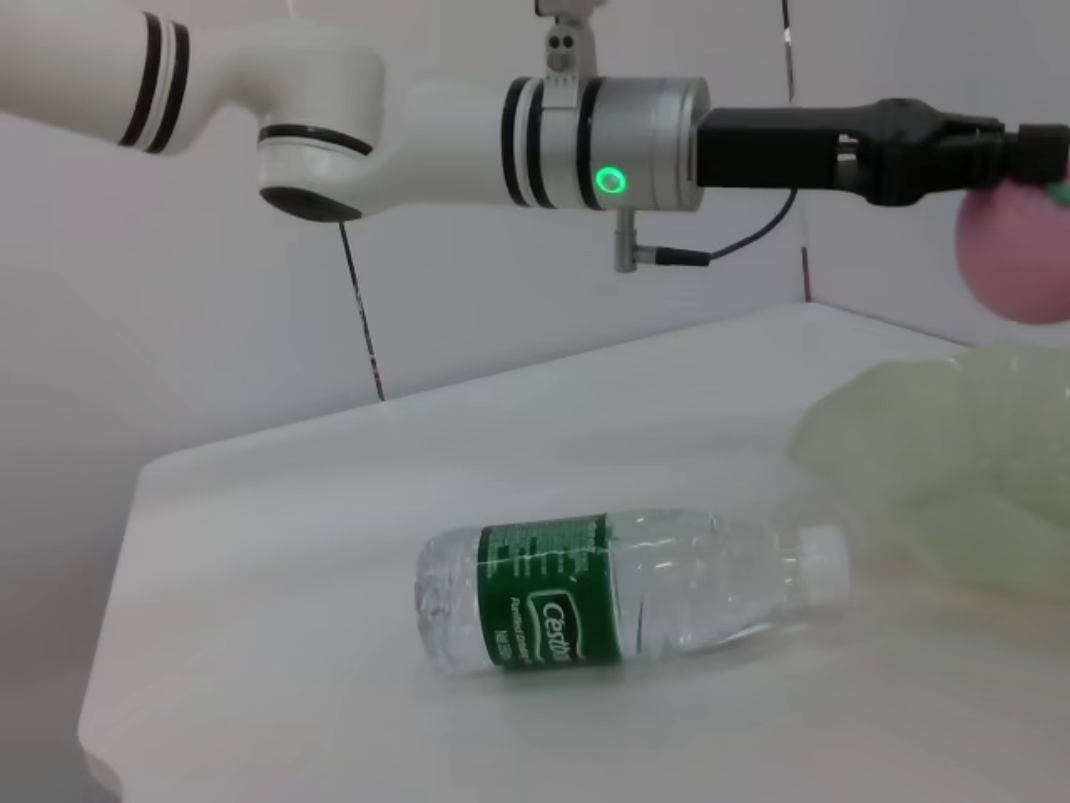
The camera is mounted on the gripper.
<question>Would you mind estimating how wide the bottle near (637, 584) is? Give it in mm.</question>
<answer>60 mm.</answer>
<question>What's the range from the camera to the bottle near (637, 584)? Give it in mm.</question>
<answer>405 mm.</answer>
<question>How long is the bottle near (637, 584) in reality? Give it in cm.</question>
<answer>17.5 cm.</answer>
